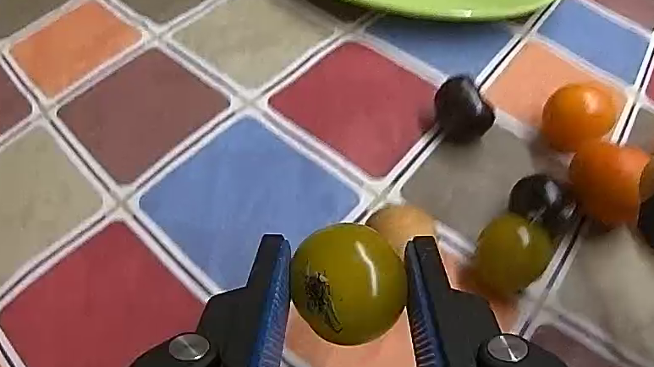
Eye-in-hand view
1. Depth comparison between the bench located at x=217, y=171 and the green tomato: which is farther? Reply in plain English.
The bench is further away.
2. Planning a pinch grasp on the green tomato: how wide is it? Answer in centimeters. Reply in plain English.
It measures about 2.6 cm.
3. Roughly how far is the green tomato located at x=348, y=285 from the bench in the actual scene? Answer in centimeters. Reply in plain English.
approx 11.8 cm
